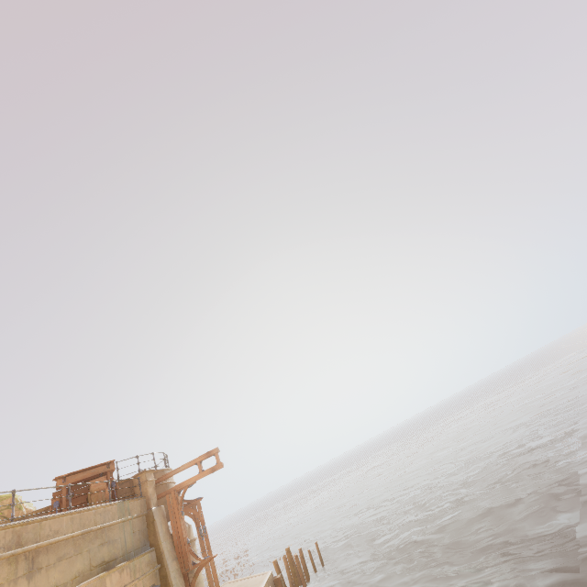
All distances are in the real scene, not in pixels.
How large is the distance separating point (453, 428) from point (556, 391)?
26.0 m

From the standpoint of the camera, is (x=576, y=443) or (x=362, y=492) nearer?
(x=576, y=443)

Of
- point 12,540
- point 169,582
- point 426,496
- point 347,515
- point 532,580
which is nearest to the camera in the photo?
point 12,540

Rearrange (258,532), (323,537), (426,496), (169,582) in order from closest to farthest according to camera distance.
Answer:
(169,582), (426,496), (323,537), (258,532)

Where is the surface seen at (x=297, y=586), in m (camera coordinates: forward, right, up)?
(17.22, 0.24, -17.19)

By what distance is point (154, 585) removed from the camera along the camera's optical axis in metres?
12.0

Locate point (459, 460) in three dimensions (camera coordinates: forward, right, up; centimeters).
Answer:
(3212, 1822, -1832)

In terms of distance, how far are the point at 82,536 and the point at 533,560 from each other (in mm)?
16344

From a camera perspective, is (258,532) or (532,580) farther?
(258,532)

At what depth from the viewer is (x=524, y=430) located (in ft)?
99.6

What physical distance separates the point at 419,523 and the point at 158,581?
17.1 meters

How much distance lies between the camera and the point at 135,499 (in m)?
13.4

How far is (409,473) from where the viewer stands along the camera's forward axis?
40.1 meters

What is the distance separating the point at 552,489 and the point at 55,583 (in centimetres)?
2175

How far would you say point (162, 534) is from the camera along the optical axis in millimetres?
13492

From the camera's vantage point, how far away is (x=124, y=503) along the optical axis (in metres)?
12.7

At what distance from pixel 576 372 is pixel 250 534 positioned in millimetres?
75799

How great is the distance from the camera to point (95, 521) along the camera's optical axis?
36.0 feet

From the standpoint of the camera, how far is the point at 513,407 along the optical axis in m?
48.9

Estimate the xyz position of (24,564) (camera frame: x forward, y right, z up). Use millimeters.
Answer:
(8172, -7495, -7546)

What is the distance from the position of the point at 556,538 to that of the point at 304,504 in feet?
239

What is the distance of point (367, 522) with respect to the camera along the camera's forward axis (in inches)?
1088

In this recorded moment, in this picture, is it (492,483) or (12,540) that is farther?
(492,483)
